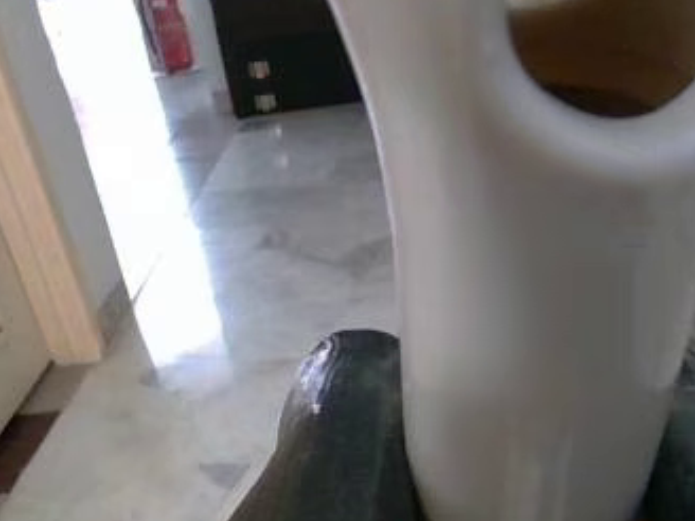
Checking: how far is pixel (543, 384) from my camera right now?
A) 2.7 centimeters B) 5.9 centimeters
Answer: B) 5.9 centimeters
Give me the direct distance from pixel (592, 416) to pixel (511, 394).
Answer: 0.6 centimeters
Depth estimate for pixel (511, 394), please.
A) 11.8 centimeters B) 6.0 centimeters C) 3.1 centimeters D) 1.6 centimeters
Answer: B) 6.0 centimeters
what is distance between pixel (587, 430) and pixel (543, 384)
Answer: 0.6 centimeters
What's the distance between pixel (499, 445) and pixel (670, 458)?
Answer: 1.4 centimeters
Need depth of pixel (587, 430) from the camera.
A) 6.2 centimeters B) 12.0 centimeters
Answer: A) 6.2 centimeters
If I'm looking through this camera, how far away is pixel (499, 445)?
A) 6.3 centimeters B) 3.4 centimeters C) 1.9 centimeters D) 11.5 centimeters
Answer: A) 6.3 centimeters
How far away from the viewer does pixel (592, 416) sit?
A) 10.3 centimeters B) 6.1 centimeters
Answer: B) 6.1 centimeters
